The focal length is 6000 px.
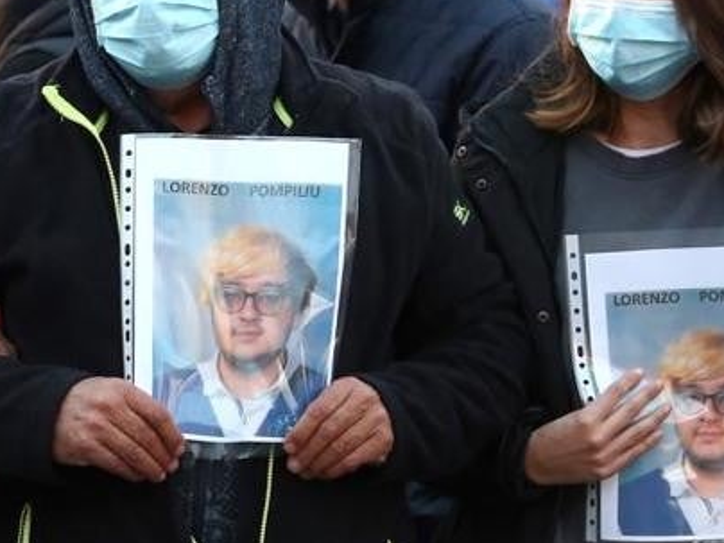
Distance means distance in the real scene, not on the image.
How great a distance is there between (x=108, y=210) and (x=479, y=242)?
2.79 ft

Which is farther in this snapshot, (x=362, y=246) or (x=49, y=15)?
(x=49, y=15)

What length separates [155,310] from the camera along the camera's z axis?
7.44 meters

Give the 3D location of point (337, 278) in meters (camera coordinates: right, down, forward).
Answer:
(-0.03, 0.01, 7.47)

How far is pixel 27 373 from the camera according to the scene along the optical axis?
7.35 m

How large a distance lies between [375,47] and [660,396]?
1.89 m

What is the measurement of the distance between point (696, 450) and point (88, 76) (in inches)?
43.8

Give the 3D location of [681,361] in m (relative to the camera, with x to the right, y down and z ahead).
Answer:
(0.44, 0.12, 8.30)

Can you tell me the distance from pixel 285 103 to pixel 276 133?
54 millimetres

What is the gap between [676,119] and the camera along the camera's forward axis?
28.0 feet

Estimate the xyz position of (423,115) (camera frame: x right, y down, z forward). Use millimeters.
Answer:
(80, -203, 7810)

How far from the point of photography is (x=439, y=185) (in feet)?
25.4

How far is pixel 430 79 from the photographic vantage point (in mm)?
9716

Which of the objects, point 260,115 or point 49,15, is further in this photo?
point 49,15

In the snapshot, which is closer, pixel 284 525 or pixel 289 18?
pixel 284 525

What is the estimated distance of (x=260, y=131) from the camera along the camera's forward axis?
7.62 metres

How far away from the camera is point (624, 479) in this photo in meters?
8.27

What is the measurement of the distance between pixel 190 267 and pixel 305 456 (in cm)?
31

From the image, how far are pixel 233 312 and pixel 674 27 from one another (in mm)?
1155

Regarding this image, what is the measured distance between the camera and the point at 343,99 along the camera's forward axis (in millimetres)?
7669

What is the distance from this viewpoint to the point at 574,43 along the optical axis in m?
8.57
